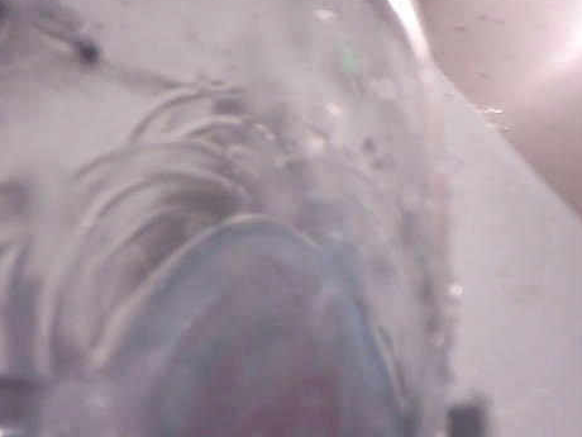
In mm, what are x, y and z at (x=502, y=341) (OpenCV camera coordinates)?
(105, 61, 286)

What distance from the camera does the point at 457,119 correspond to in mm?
346

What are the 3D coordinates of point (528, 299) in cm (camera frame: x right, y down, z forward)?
(12.6, 4.3, 30.5)

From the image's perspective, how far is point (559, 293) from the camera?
0.318 meters

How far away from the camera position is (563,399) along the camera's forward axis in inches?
11.29

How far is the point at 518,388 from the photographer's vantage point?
278 mm

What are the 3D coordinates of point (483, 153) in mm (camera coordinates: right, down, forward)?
(116, -39, 342)

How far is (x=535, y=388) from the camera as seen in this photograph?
0.282m

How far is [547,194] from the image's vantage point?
13.82 inches

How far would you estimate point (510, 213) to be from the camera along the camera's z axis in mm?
329

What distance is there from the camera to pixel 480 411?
0.864ft

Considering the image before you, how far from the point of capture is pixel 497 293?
11.77 inches
